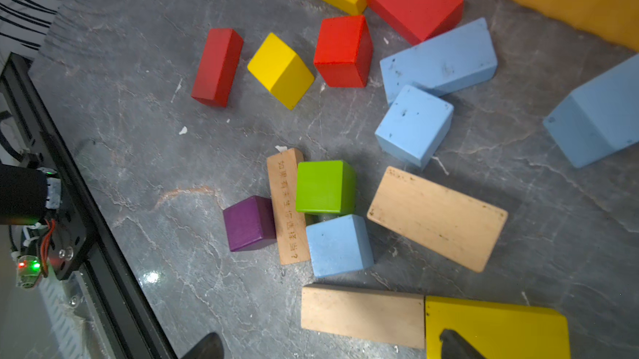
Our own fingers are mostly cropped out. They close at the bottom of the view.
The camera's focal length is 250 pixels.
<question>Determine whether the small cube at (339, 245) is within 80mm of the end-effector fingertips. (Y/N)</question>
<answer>Y.</answer>
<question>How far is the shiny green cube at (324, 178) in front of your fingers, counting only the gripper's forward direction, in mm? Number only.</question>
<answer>74</answer>
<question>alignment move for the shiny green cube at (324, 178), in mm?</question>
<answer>left 5 and up 35</answer>
